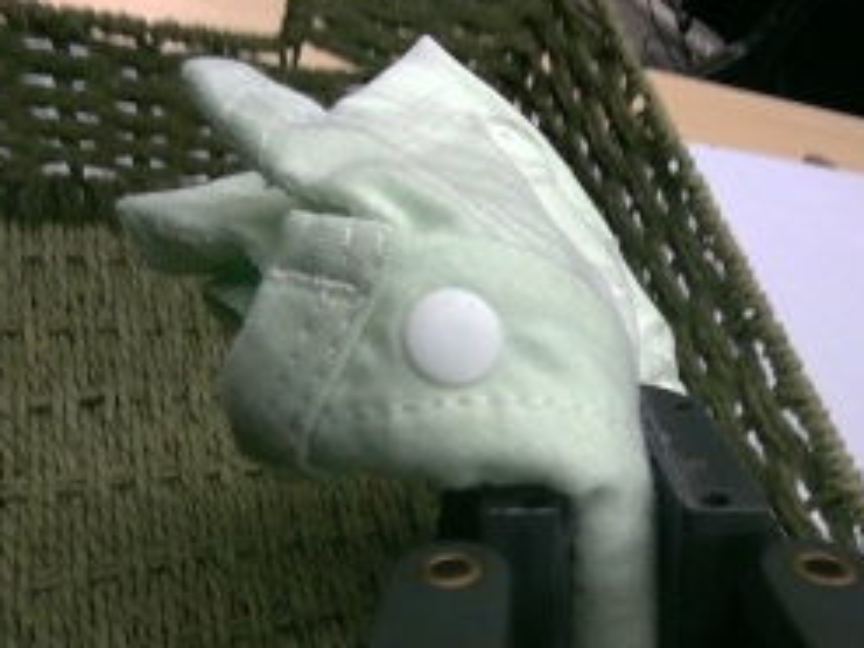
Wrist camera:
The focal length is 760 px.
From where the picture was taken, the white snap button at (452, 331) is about 8.2 centimetres away.
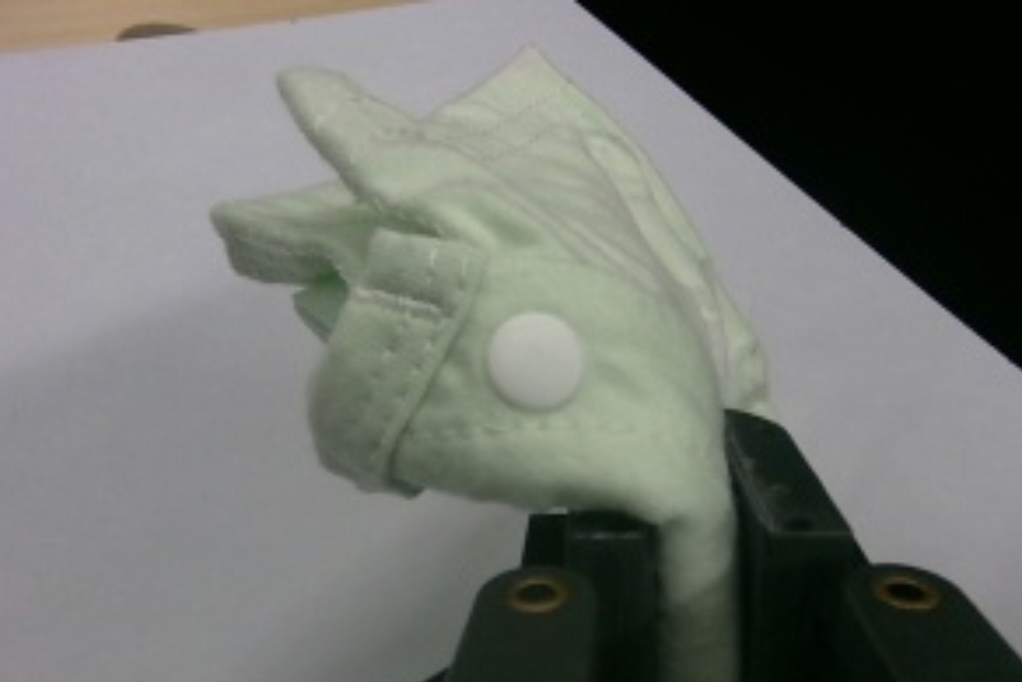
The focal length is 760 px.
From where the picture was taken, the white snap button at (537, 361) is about 8.0 centimetres away.
